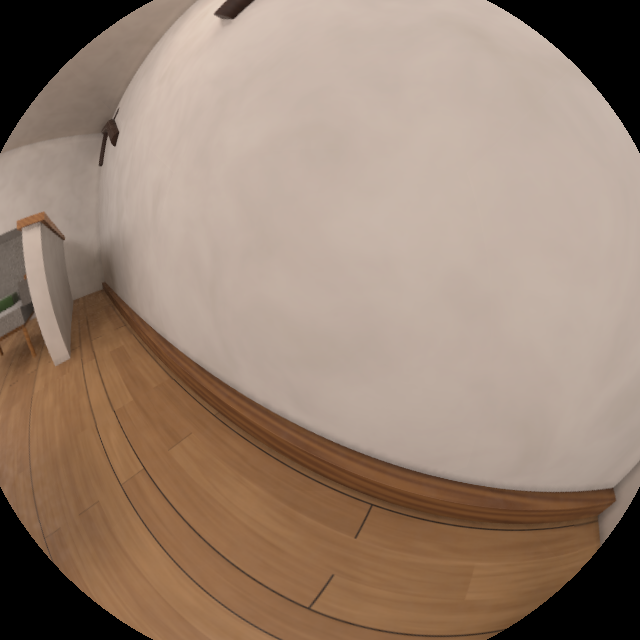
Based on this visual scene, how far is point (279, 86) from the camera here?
296 mm

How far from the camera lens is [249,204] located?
1.499 feet

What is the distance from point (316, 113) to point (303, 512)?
1.001m

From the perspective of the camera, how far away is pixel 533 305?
24.2 cm

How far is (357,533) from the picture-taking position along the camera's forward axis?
1.306ft

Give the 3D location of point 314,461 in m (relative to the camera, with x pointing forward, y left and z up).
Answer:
(0.569, 0.017, -0.433)

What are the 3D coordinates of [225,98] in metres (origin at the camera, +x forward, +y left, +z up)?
(0.363, 0.285, 0.668)

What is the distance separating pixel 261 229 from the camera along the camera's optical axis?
0.465 meters

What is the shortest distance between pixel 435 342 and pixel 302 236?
332 millimetres

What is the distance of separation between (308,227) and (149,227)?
0.972m

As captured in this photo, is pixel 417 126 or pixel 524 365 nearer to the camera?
pixel 417 126

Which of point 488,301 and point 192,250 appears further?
point 192,250

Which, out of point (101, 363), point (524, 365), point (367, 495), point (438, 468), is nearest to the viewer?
point (524, 365)

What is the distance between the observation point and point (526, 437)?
11.52 inches

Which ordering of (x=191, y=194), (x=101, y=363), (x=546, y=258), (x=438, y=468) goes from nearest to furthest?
1. (x=546, y=258)
2. (x=438, y=468)
3. (x=191, y=194)
4. (x=101, y=363)

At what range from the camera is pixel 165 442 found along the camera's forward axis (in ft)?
1.974

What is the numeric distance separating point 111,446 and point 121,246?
5.248 ft

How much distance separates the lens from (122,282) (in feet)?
4.829

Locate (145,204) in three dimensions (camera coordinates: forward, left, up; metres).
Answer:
(0.771, 0.922, 0.610)

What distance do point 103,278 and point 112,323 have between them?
7.675 feet

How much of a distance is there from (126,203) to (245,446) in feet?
5.721

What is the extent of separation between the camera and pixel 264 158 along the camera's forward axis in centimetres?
39.3

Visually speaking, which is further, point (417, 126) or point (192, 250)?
point (192, 250)
